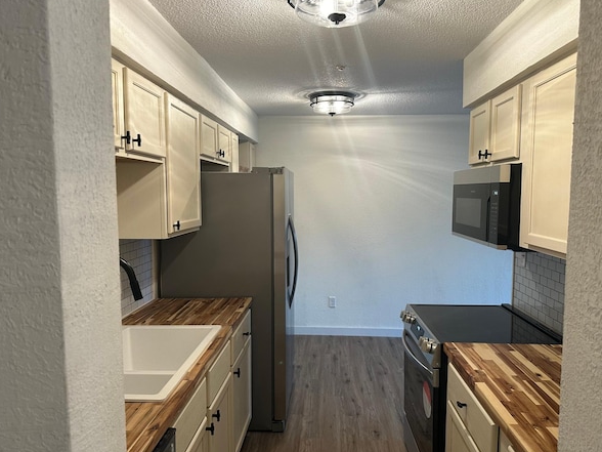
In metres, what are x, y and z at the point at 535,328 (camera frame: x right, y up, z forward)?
(1.22, -0.53, 2.36)

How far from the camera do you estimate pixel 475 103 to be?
2661 millimetres

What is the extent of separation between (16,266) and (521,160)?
2010 mm

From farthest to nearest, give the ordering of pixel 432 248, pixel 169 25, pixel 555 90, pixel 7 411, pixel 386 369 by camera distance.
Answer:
pixel 432 248, pixel 386 369, pixel 169 25, pixel 555 90, pixel 7 411

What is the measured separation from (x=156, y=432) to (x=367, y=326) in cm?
382

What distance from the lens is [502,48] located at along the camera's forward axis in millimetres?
2168

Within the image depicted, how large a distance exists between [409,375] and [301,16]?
78.4 inches

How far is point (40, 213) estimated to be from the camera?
2.25 ft

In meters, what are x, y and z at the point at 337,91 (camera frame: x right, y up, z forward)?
(0.29, 1.05, 3.62)

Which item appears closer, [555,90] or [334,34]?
[555,90]

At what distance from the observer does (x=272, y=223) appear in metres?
2.97

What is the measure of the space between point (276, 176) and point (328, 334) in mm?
2552

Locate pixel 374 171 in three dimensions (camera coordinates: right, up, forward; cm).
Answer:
(77, 57, 479)

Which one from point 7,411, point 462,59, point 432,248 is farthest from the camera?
point 432,248

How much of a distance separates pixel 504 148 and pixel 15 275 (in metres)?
2.15

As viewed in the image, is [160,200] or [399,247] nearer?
[160,200]

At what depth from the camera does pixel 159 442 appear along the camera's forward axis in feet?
4.39

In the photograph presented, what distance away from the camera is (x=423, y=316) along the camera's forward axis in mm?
2607

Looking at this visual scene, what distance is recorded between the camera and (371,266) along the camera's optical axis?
192 inches

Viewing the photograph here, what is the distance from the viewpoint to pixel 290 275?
3242mm

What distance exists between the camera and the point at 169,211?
7.51 feet

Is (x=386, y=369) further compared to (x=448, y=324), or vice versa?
(x=386, y=369)

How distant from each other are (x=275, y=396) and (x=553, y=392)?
186 cm
